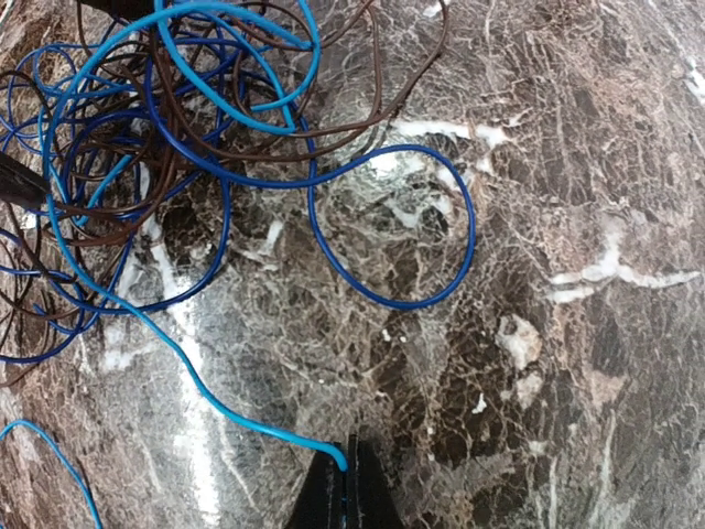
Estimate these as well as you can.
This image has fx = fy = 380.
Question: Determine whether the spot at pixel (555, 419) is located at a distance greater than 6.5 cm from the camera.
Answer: Yep.

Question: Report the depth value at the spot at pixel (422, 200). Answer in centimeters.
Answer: 11.2 cm from the camera.

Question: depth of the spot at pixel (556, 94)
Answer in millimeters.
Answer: The camera is 113 mm from the spot at pixel (556, 94).

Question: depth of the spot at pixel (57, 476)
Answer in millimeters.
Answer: Maybe 110 mm.

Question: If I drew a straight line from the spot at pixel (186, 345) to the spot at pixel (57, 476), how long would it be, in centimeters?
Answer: Estimated: 9.4 cm.

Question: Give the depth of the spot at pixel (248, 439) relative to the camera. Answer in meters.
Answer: The depth is 0.107 m.

